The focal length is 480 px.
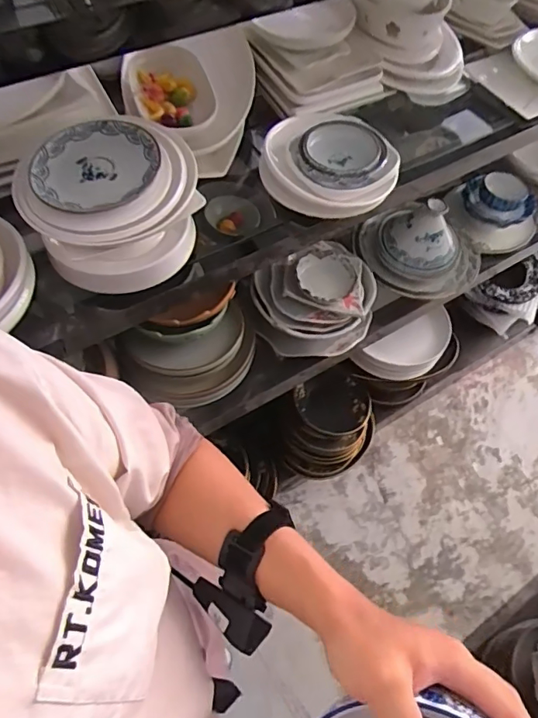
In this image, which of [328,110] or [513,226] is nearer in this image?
[328,110]

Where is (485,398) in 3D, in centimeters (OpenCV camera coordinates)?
(82.9, 15.0, 184.2)

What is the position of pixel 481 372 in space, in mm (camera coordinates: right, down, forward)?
(830, 53, 1883)

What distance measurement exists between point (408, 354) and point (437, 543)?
2.098 ft

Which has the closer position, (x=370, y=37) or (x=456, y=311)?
(x=370, y=37)

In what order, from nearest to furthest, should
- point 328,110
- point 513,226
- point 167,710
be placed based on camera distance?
point 167,710 < point 328,110 < point 513,226

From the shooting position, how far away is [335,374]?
144.2 cm

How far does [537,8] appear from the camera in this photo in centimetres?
109.2

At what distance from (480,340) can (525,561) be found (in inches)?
30.34

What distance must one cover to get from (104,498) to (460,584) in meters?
1.499

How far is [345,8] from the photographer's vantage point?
909 millimetres

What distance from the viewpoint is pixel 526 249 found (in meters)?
1.368

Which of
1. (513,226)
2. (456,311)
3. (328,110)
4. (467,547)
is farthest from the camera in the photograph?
(456,311)

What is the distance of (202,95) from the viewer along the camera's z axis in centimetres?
98.3

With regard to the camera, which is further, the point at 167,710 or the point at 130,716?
the point at 167,710

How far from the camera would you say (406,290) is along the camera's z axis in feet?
3.959

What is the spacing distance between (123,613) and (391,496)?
1.465 m

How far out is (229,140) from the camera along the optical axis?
33.68 inches

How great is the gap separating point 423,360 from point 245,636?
1.144 m

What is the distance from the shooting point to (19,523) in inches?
9.35

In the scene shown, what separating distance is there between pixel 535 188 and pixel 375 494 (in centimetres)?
105.4

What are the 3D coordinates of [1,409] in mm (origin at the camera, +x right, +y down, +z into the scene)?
(-138, 26, 250)

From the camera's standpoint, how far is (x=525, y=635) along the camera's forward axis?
119.2 cm
